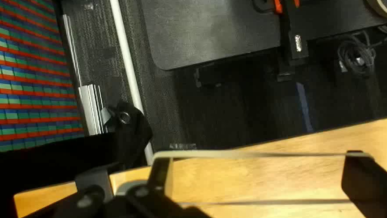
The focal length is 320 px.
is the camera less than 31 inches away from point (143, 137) Nope.
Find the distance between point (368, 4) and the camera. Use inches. 15 inches.
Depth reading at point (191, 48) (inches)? 16 inches.
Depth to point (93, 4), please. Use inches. 48 inches.
